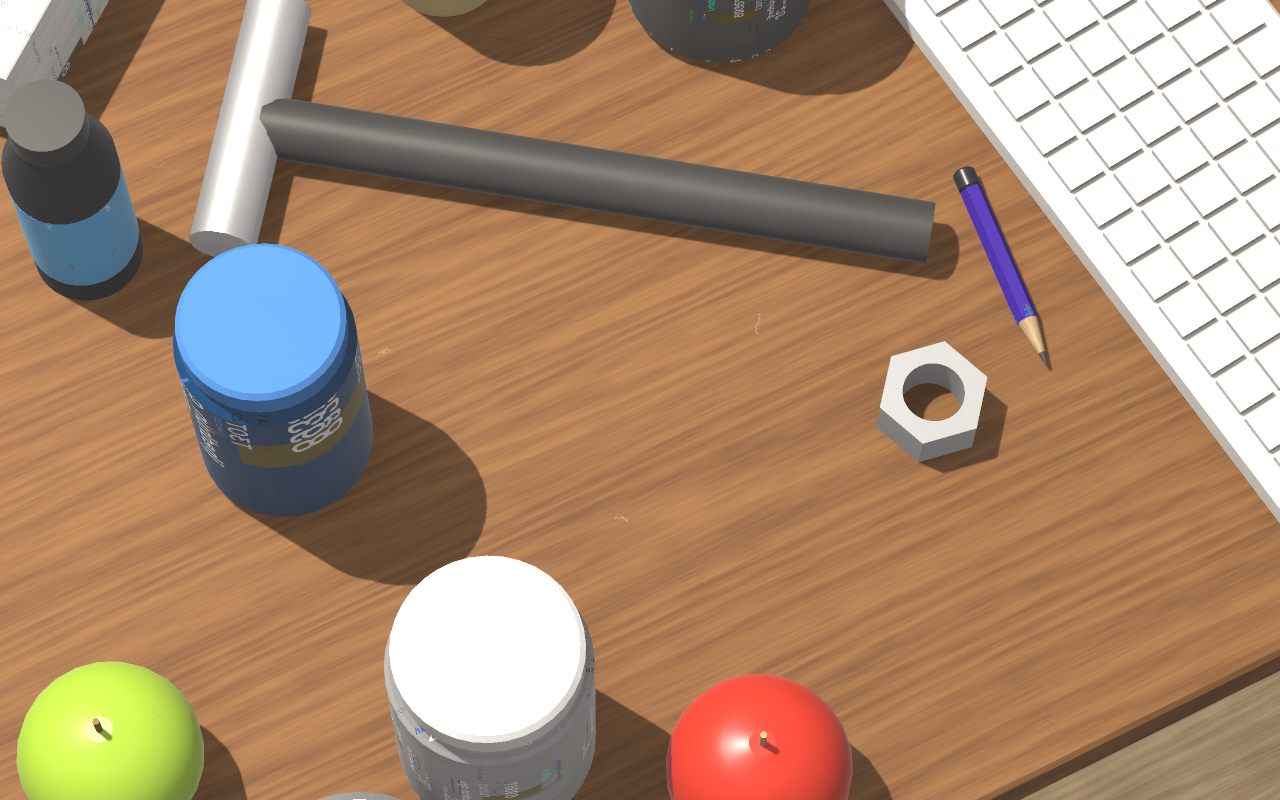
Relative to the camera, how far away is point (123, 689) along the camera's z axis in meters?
1.305

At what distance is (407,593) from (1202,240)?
1.135ft

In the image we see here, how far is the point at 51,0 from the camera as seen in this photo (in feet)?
4.635

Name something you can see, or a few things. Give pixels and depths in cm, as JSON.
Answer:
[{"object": "hammer", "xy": [503, 165], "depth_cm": 142.5}]

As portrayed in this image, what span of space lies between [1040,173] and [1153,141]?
0.048 meters

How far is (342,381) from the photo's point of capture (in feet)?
4.282

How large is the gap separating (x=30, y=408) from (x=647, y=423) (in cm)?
24.4

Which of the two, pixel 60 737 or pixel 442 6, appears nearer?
pixel 60 737

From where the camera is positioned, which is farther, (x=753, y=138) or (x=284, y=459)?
(x=753, y=138)

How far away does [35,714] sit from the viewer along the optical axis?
130.8 cm

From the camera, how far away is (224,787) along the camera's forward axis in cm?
135.3

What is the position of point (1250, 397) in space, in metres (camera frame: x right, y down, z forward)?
(0.239, -0.001, 1.397)

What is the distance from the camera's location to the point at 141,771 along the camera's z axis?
1.295m

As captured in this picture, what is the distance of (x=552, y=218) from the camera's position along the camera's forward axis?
4.733ft

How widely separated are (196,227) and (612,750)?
267mm

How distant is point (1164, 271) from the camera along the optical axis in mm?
1417

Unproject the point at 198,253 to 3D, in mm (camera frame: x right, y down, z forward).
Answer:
(-178, -59, 1436)
